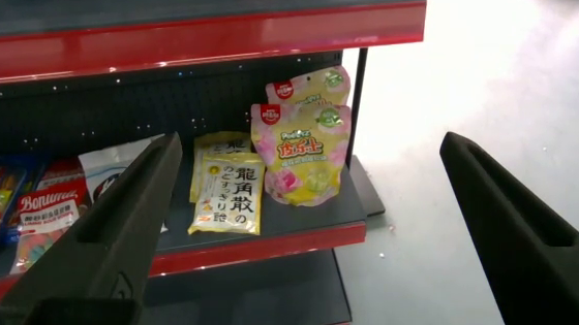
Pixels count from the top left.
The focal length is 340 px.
Depth to the pink bag at (300, 145), please.
Options: 1.13 meters | 0.59 meters
0.59 meters
Is distance camera to point (548, 175) smaller than 3 meters?
Options: No | Yes
Yes
Tell me how far into the scene point (449, 41) sits, measured from the camera.
Options: 3.60 meters | 2.06 meters | 11.07 meters | 6.32 meters
2.06 meters
the depth at point (462, 98)?
Options: 3.45 meters | 1.75 meters | 0.45 meters | 0.89 meters
1.75 meters
